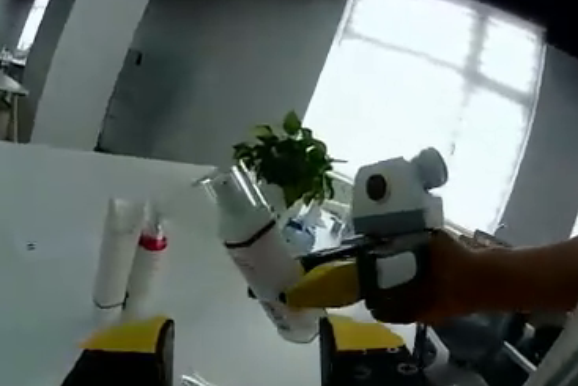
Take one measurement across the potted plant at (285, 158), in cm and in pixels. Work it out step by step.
Actual size ≈ 37.1 cm
Edges: (258, 126), (322, 200)
Size in the image = √((322 - 258)² + (200 - 126)²) = 98 px
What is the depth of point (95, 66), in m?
2.589
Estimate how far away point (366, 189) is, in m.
0.264
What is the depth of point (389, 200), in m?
0.248
